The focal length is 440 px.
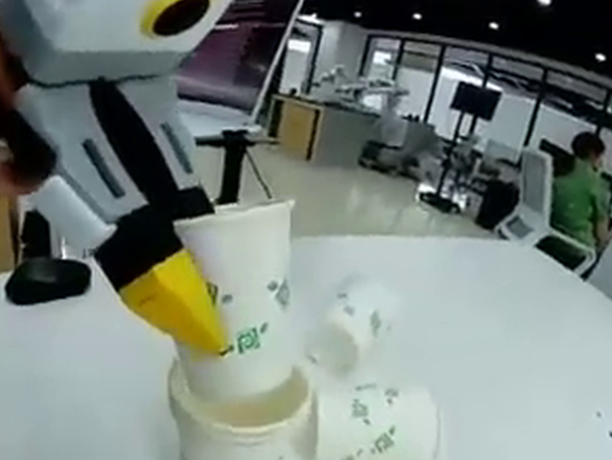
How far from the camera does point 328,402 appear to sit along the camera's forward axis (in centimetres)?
27.1

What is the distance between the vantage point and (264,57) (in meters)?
0.626

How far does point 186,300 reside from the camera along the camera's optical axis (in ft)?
0.522

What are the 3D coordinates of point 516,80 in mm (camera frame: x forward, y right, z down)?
(4926, 2609, -2067)

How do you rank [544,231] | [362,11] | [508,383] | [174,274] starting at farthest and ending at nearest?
[362,11] → [544,231] → [508,383] → [174,274]

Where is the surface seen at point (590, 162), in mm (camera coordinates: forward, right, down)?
(1935, 1445, -466)

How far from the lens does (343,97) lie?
5.194 meters

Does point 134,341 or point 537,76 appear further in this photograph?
point 537,76

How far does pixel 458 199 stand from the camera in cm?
455.6

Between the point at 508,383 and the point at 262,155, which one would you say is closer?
the point at 508,383

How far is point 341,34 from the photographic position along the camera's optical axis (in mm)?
6080

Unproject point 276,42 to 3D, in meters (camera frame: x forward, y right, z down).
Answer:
(0.614, -0.036, -0.283)

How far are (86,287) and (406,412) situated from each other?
358mm

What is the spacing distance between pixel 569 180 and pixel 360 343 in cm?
201.5

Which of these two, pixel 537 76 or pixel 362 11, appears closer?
pixel 537 76

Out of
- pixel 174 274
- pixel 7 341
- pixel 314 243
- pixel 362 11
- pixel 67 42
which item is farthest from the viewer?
pixel 362 11

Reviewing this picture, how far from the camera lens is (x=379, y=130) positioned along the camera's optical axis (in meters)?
5.155

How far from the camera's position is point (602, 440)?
0.374 metres

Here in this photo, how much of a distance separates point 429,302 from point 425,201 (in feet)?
13.400

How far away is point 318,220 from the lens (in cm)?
315.0

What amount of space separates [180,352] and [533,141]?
5528 mm

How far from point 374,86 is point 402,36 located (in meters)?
1.414

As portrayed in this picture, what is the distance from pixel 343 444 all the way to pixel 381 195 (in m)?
4.094
